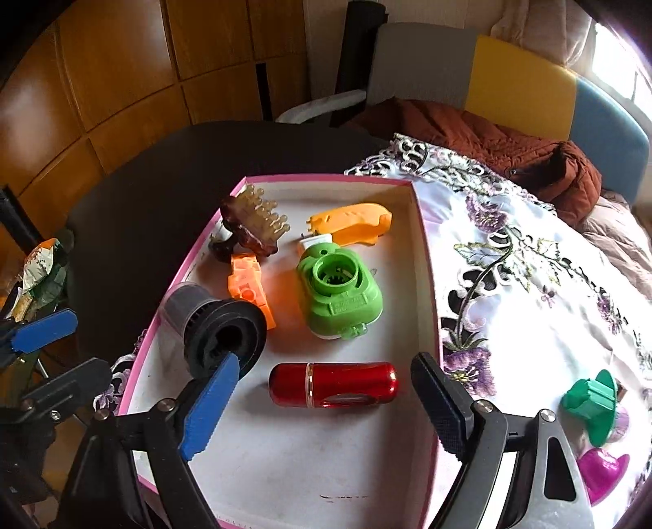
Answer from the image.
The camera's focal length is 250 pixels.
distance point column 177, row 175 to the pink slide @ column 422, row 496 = Not found
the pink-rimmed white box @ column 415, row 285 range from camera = 19.3 centimetres
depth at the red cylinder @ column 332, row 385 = 12.9 centimetres
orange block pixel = column 249, row 285
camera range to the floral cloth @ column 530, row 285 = 19.1 centimetres
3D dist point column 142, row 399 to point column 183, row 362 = 4.6 centimetres
